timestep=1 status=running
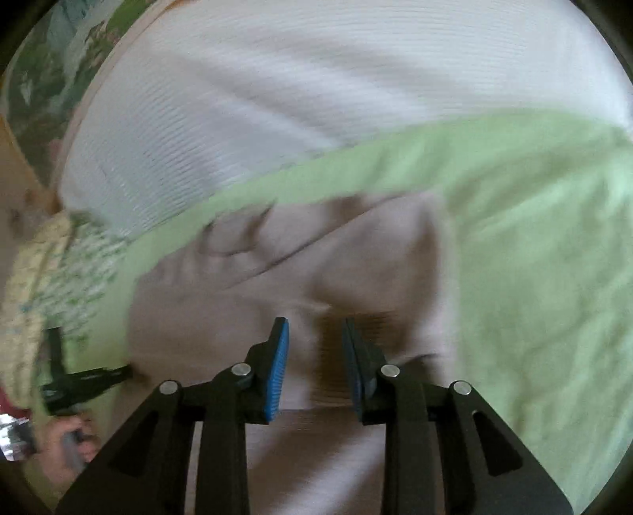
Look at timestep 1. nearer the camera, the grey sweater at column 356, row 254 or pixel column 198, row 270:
the grey sweater at column 356, row 254
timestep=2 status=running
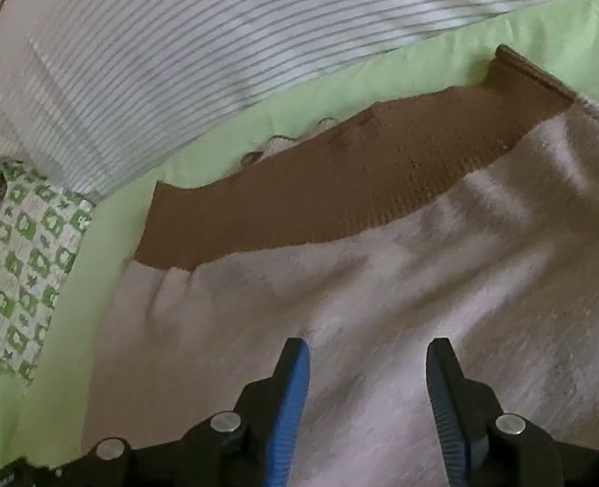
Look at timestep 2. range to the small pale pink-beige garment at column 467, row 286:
18.6 cm
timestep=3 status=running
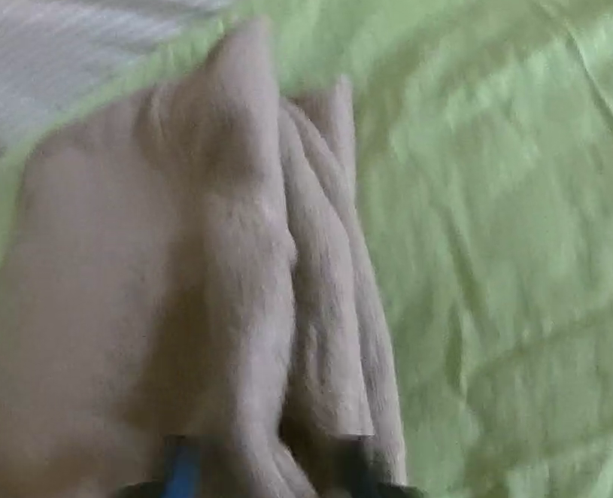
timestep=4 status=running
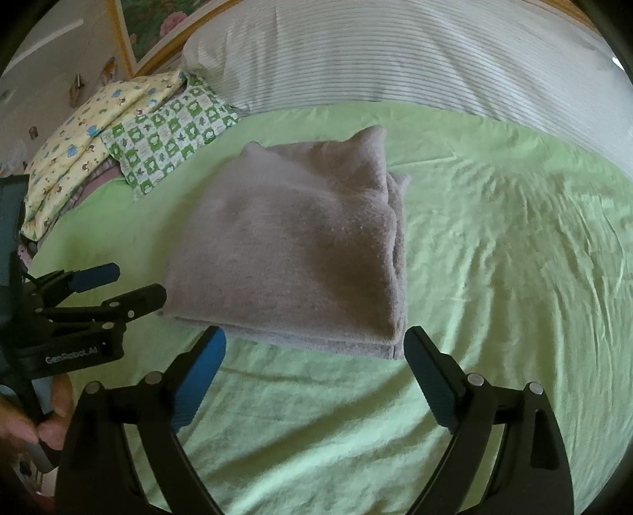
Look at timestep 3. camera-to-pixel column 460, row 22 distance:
23.7 cm
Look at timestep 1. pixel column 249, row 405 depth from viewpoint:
6.6 cm
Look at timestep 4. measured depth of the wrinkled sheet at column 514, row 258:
19.1 cm
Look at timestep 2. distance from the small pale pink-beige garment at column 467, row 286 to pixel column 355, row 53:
24.2 cm
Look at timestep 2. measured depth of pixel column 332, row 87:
33.7 cm
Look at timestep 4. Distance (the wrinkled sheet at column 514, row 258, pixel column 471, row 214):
7.6 cm
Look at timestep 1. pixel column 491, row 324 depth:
13.7 cm
